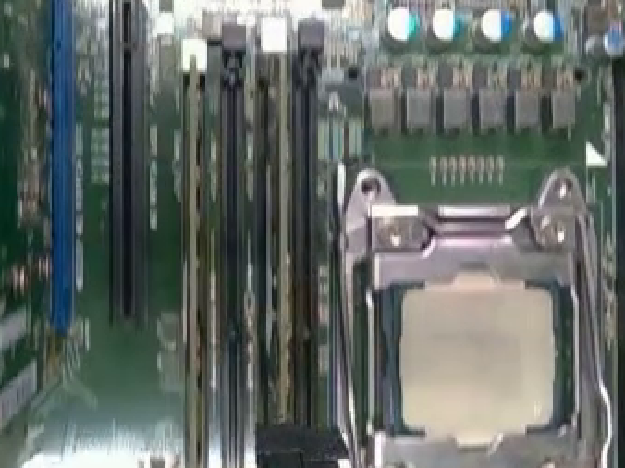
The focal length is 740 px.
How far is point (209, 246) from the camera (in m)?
0.203
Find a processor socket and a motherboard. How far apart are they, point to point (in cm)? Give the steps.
Processor socket: at (468, 313), depth ~ 20.2 cm
Motherboard: at (82, 167), depth ~ 20.4 cm
Difference across the image ~ 11.4 cm
Depth difference = 20.4 - 20.2 = 0.2 cm
Total distance = sqrt(difference across the image**2 + depth difference**2) = sqrt(11.4**2 + 0.2**2) = 11.4 cm
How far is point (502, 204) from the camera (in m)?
0.208
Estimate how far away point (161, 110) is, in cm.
20.4
